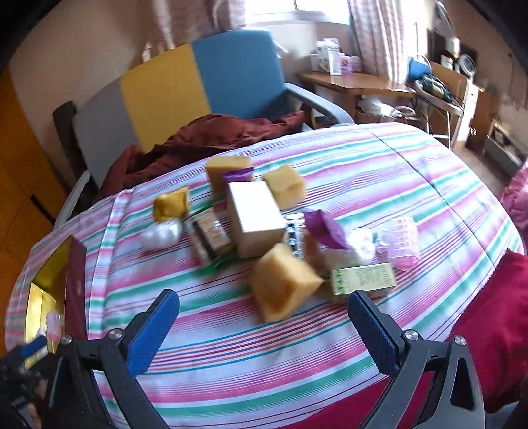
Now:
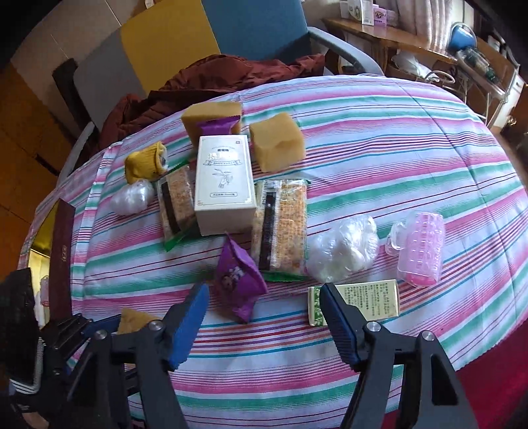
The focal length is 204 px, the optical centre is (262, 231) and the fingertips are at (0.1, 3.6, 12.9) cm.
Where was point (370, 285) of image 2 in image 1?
[372, 267]
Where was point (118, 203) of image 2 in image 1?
[151, 238]
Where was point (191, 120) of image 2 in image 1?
[213, 170]
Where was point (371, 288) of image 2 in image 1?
[373, 268]
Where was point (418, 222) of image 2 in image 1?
[396, 225]
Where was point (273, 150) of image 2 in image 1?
[285, 192]
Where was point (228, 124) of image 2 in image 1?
[246, 174]
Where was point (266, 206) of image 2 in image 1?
[288, 233]
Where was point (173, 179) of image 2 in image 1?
[203, 218]
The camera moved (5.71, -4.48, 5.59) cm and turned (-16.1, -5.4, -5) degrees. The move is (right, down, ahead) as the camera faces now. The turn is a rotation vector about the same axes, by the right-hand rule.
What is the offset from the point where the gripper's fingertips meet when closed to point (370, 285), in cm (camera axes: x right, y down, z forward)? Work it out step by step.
In image 1: (372, 267)
Lens distortion: significant, but it mostly cancels in the depth
With the camera's turn undone = (372, 267) rotated by (16.1, 5.4, 5) degrees = (395, 220)
Disparity in y = 220 - 285 = -65 px
Pixels from centre = 220 - 231 = -11 px
Depth = (focal length * move down - pixels from centre * move ahead) / disparity = (204 * (-4.48) - (-11) * 5.59) / (-65) = (-913.92 - (-61.49)) / (-65) = -852.43 / (-65) = 13.1 cm
Right of the camera ≈ 7.9 cm
Down from the camera ≈ 4.0 cm
Offset = (right, down, depth) - fingertips = (7.9, 4.0, 13.1) - (0.1, 3.6, 12.9) = (7.8, 0.4, 0.2) cm
If I closed now, would that point be between the fingertips? no
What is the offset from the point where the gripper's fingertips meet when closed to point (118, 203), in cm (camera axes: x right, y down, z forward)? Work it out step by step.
In image 1: (151, 238)
Lens distortion: too large to triangulate
Depth ≈ 22.8 cm
Right of the camera ≈ -19.9 cm
Down from the camera ≈ -3.9 cm
Offset = (right, down, depth) - fingertips = (-19.9, -3.9, 22.8) - (0.1, 3.6, 12.9) = (-20.0, -7.5, 9.9) cm
If I closed now, would that point be between the fingertips? no
